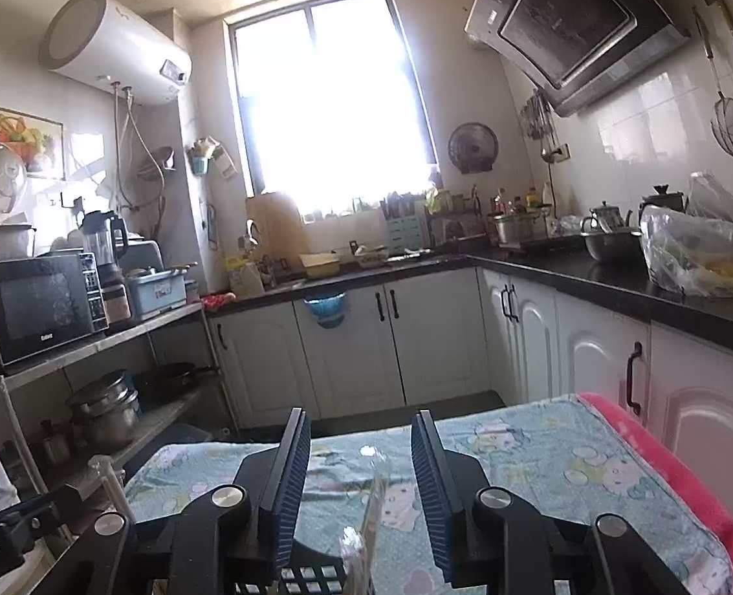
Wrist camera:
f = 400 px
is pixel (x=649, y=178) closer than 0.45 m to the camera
no

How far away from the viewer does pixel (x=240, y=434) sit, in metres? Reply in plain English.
Somewhere near 1.79 m.

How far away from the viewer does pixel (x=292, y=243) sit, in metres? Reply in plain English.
2.23 m.

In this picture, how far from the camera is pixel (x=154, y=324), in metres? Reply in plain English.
Depth: 1.32 m.

